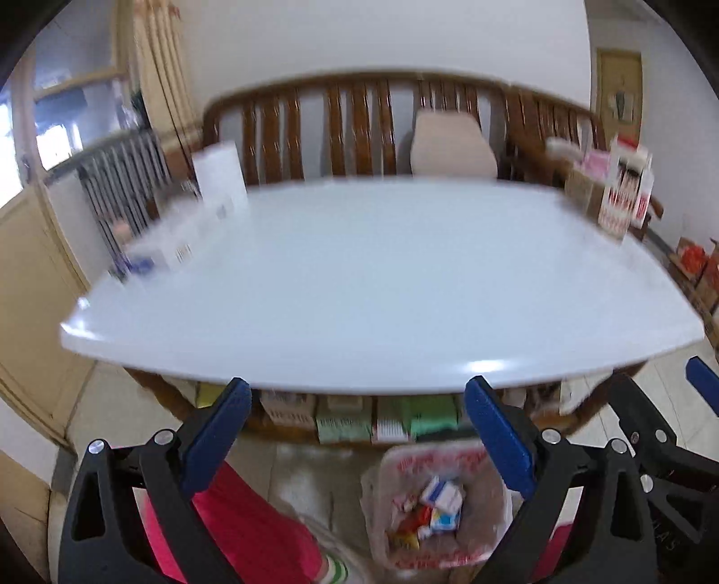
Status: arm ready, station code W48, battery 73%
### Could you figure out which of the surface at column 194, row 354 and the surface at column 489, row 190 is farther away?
the surface at column 489, row 190

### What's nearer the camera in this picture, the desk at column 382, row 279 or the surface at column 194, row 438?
the surface at column 194, row 438

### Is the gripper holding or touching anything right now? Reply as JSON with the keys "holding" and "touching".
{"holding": null, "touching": null}

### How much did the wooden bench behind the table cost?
I can't tell its price from a photo.

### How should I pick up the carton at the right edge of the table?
Grip it gently around its sides and keep it upright, in case it's open.

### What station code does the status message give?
W48

